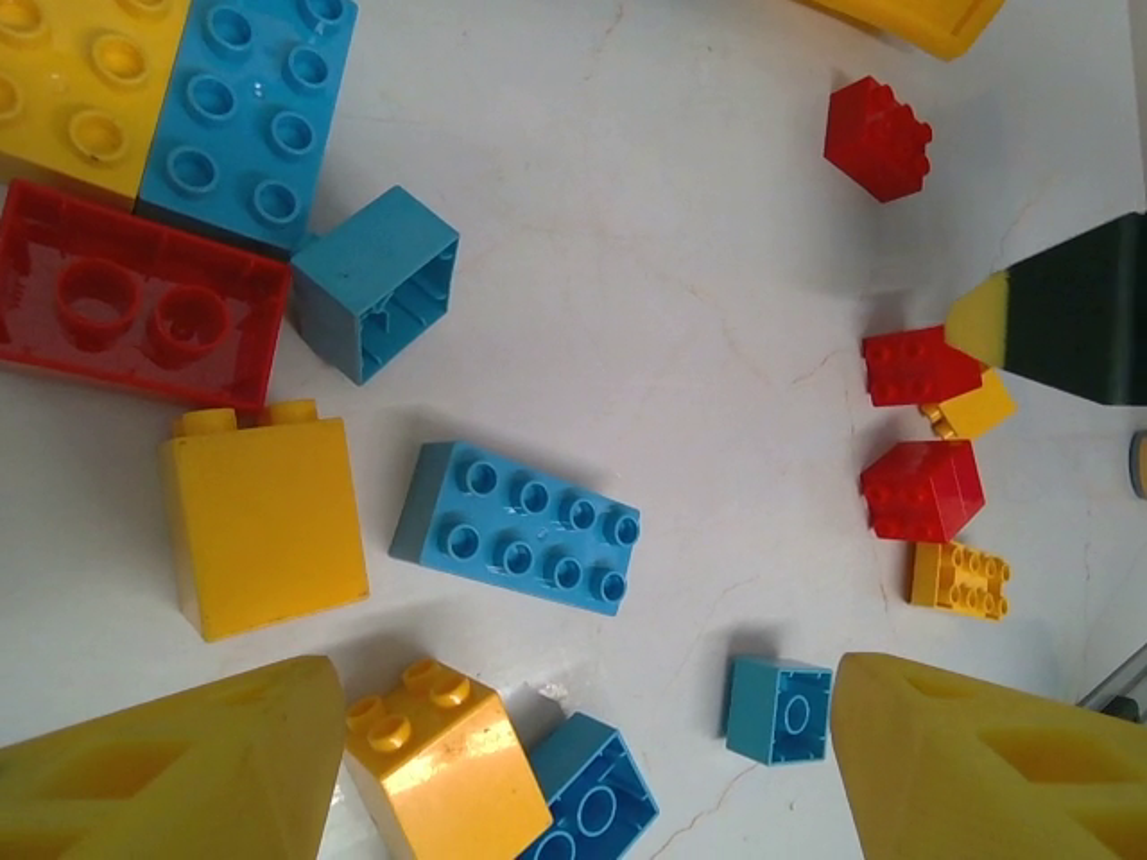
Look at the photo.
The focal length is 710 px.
How big is the long blue brick @ <517, 529> along its longest side? (in m) No need to be exact.
around 0.07 m
Depth check: which is nearer the camera, the small blue brick @ <778, 708> or the yellow brick @ <266, 520>?
the yellow brick
Compare the depth of the long blue brick @ <517, 529> and the upturned red plate. Which is farther?
the long blue brick
